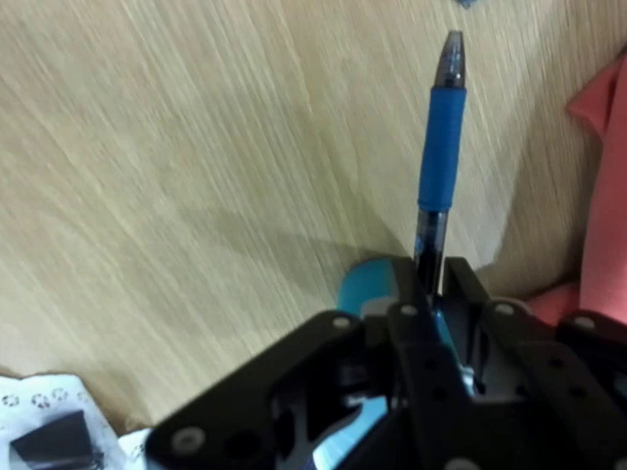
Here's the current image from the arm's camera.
(1) For this image, is the spot at pixel (x=237, y=299) less than 6 in away from the camera?
Solution: no
(2) camera to the spot at pixel (x=77, y=222) distance pls
Measure in inches.
Solution: 11.4
(3) Which sits in front relative to the camera, the blue pen located at (x=442, y=147) or the spot at pixel (x=21, y=164)?
Solution: blue pen located at (x=442, y=147)
